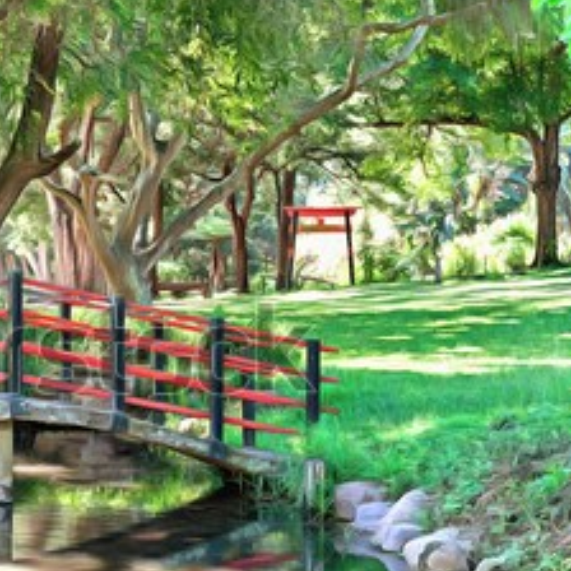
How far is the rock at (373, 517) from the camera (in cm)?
1435.9
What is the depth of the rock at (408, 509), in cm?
1392.2
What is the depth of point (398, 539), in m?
13.500
